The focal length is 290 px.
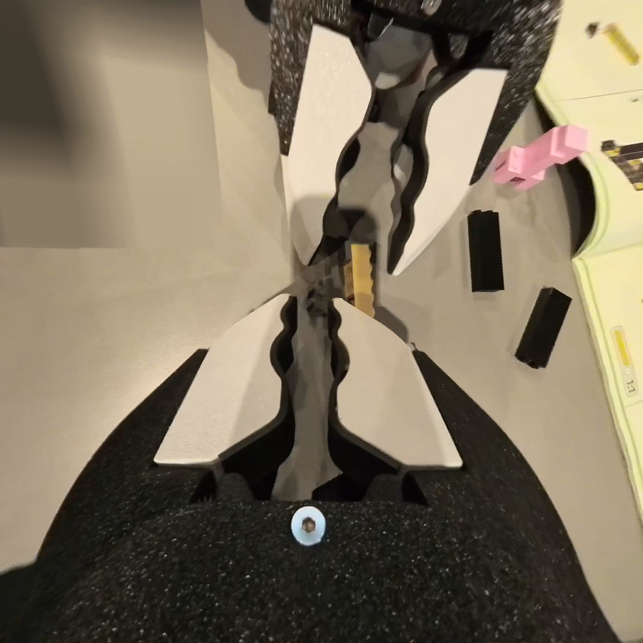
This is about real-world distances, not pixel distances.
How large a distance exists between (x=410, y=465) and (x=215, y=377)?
0.055 m

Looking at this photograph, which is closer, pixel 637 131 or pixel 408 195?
pixel 408 195

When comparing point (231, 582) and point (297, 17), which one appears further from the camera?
point (297, 17)

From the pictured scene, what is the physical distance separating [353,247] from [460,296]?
7.9 centimetres

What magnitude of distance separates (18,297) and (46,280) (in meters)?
0.015

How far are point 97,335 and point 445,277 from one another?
197mm

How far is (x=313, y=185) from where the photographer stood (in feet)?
0.424

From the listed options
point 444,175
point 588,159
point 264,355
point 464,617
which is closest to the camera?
point 464,617

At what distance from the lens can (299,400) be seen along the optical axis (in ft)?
0.535

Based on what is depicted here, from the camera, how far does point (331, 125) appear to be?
117mm

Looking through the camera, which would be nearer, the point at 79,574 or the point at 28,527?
the point at 79,574

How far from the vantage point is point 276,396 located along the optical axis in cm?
7.7

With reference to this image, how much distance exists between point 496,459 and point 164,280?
0.519 ft

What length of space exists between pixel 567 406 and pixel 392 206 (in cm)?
17.1

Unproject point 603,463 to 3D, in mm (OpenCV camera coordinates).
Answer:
(183, 92, 198)

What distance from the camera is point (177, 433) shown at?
0.220 ft

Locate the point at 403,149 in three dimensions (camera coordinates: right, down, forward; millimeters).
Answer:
(50, -105, 182)

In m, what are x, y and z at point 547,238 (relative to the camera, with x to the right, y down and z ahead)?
(0.149, -0.056, 0.201)

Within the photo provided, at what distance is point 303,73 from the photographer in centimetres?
10.6

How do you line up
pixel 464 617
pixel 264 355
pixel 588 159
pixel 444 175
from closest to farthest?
pixel 464 617 → pixel 264 355 → pixel 444 175 → pixel 588 159

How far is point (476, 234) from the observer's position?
0.600ft

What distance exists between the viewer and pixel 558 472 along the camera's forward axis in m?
0.191

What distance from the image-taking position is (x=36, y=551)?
0.134 metres
